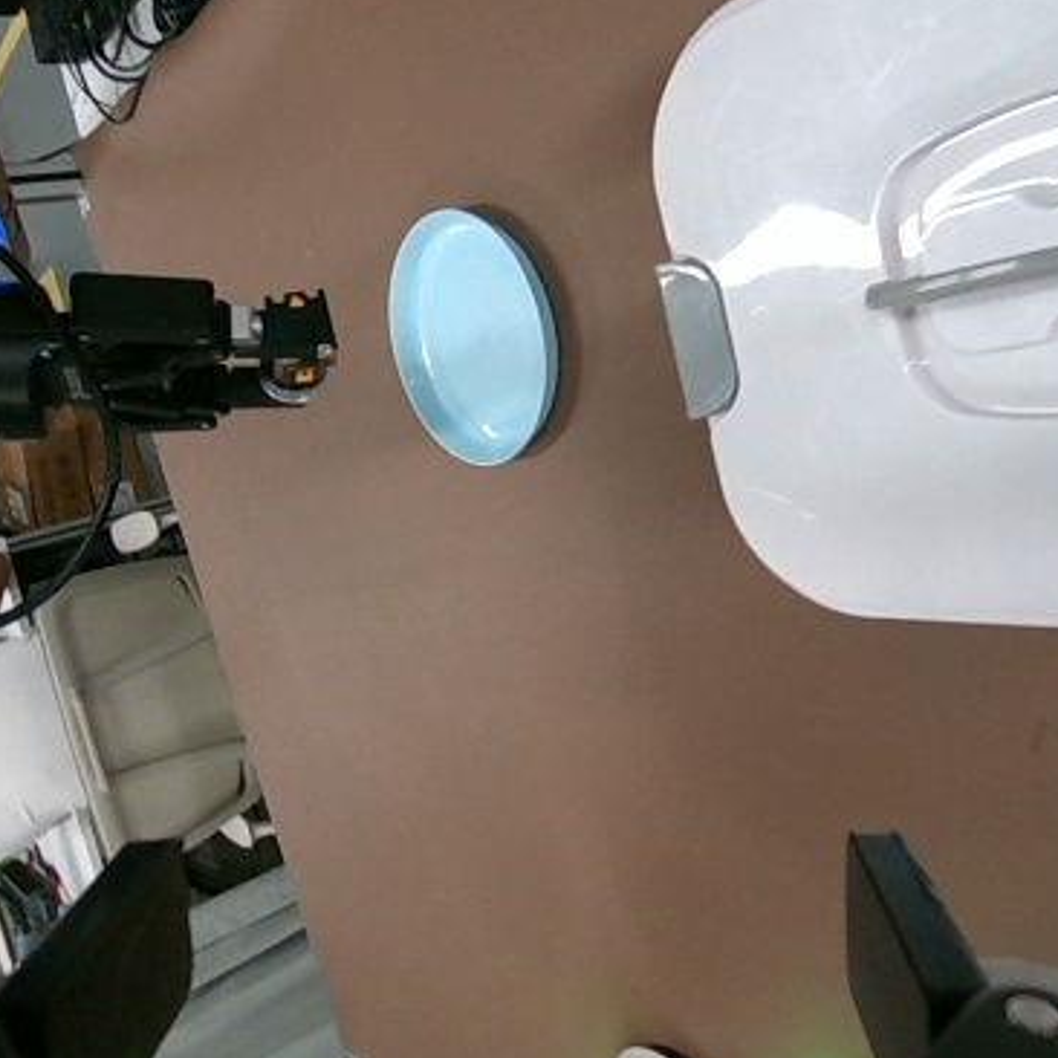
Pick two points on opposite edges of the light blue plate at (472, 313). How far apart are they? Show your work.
Actual size ≈ 18.3 cm
Opposite edges: (474, 215), (474, 463)
Size in pixels = 463 − 215 = 248 px
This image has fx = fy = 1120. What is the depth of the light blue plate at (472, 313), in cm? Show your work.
Distance = focal length × actual size ÷ size in pixels = 1120 × 18.3 ÷ 248 = 82.6 cm
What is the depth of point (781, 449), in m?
0.437
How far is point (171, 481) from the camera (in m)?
1.339
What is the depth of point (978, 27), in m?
0.342
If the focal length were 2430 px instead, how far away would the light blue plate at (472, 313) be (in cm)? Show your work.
Distance = focal length × actual size ÷ size in pixels = 2430 × 18.3 ÷ 248 = 179.3 cm
